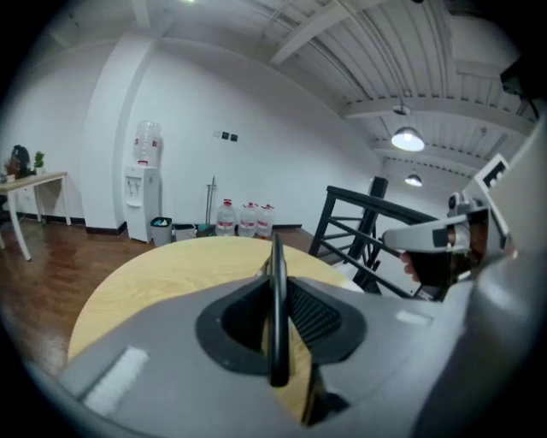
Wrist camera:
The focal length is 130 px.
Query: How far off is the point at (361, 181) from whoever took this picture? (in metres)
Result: about 3.426 m
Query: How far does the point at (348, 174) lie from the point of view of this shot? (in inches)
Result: about 115.1 in
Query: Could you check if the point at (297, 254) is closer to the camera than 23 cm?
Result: no
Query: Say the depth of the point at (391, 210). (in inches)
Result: about 21.1 in
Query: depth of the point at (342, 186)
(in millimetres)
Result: about 2958 mm
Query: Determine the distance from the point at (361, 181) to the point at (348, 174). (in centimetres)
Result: about 94.4 cm
